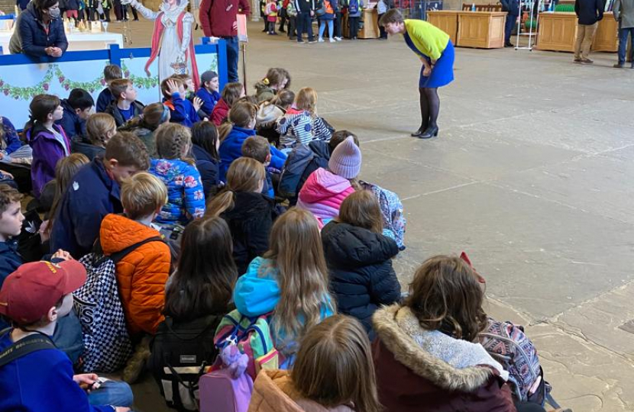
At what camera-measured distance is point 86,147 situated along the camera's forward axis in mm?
5012

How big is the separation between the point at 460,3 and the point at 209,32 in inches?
676

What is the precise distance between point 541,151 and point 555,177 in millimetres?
1020

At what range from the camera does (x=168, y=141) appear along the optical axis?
4.42 meters

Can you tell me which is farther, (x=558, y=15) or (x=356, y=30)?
(x=356, y=30)

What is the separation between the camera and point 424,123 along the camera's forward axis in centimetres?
822

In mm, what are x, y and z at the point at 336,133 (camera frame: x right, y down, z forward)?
(160, -592, 5191)

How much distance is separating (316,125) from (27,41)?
388cm

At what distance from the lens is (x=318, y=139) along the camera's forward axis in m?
6.22

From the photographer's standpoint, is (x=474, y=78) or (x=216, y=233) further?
(x=474, y=78)

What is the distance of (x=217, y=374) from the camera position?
2.54 metres

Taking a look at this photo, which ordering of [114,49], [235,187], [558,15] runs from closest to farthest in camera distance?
[235,187] → [114,49] → [558,15]

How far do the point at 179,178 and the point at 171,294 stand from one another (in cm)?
159

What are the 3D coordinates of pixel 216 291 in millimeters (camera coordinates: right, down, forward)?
(-459, 389, 2895)

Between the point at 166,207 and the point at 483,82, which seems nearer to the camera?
the point at 166,207

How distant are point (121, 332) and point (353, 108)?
24.1 feet

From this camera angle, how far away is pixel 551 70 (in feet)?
44.3

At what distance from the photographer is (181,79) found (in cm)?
697

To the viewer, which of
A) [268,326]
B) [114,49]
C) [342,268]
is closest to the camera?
[268,326]

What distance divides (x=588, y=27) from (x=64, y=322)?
14.3 m

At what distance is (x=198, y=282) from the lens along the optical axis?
2895mm

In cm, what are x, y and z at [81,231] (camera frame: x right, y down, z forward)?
(-134, 15, 359)

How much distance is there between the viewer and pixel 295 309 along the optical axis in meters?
2.63
